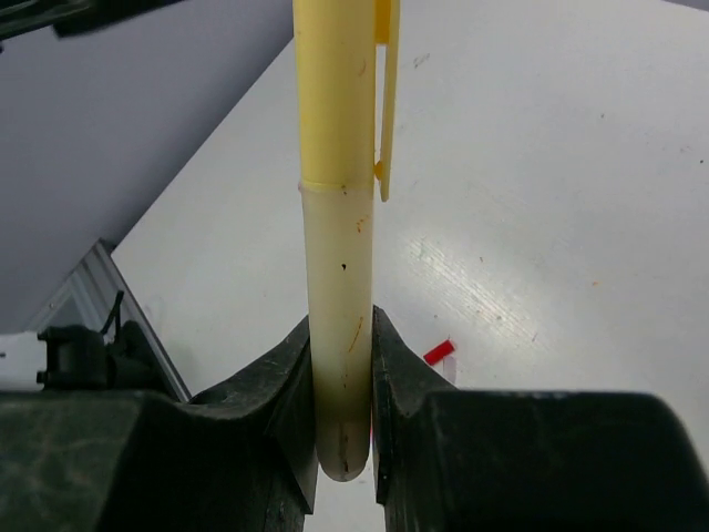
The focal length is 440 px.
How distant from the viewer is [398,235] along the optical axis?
50.3 centimetres

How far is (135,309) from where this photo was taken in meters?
0.65

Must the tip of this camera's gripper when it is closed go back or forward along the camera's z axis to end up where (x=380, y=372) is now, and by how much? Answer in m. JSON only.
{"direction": "back", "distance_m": 0.059}

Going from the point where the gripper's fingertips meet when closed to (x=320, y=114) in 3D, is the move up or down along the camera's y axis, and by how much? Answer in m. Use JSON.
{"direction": "up", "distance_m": 0.044}

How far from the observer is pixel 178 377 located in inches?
22.60

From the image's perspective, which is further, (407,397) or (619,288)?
(619,288)

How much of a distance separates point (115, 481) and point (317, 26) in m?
0.07

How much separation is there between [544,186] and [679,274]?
0.14 metres

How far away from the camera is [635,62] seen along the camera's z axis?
0.45 m

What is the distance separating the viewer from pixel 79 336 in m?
0.49

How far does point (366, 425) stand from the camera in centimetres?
10.7

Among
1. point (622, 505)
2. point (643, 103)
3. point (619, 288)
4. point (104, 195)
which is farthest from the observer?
point (104, 195)

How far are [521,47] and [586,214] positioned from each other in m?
0.23

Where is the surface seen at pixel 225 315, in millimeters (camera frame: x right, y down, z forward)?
(-181, 68, 572)

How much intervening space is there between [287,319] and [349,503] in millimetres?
212

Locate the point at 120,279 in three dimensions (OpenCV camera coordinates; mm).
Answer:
(-386, 26, 688)

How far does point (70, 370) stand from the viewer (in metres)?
0.46

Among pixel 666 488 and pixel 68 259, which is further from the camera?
pixel 68 259

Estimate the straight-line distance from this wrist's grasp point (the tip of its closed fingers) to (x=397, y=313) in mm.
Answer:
326

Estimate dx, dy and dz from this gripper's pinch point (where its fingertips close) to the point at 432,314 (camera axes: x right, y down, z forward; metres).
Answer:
(0.078, 0.034, 0.305)

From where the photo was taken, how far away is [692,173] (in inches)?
15.50

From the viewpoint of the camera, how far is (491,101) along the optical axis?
51.0 centimetres

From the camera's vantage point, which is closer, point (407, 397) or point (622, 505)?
point (622, 505)

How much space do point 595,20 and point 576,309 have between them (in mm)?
337

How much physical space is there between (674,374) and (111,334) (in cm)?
69.8

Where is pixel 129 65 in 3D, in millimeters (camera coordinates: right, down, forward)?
(-335, -283, 616)

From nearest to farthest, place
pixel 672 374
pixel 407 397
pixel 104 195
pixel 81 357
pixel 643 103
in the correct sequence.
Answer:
pixel 407 397 → pixel 672 374 → pixel 643 103 → pixel 81 357 → pixel 104 195
